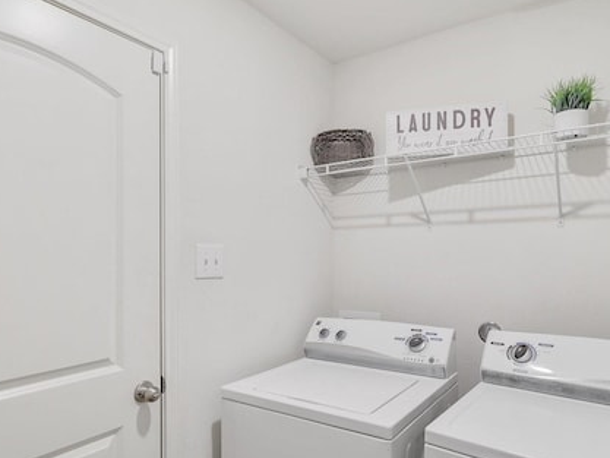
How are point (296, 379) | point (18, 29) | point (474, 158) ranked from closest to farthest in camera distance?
point (18, 29), point (296, 379), point (474, 158)

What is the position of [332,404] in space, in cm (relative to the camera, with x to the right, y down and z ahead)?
(9, 58, 130)

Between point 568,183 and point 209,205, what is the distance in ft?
4.93

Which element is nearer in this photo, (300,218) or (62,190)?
(62,190)

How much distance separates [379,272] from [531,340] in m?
0.87

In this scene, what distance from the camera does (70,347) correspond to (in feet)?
4.04

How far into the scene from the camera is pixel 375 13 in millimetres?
1965

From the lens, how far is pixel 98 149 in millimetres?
1334

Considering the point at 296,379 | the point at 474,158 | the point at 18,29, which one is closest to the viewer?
the point at 18,29

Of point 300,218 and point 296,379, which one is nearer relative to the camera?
point 296,379

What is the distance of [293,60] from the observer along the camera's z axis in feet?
7.10

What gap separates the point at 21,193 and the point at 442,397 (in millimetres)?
1507

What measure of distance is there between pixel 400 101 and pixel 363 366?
138 cm

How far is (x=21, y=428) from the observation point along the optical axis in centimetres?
111

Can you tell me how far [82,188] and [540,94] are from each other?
185cm

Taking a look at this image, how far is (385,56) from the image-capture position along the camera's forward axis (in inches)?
89.8

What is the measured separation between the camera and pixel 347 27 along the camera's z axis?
6.84 feet

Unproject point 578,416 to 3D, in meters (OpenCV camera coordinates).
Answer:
(0.83, 0.57, 1.14)

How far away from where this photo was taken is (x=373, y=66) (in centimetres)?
232

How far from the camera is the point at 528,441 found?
98cm

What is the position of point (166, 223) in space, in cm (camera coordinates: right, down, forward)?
(-49, -2, 148)

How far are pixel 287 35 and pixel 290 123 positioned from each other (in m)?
0.44

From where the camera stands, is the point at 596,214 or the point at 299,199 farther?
the point at 299,199
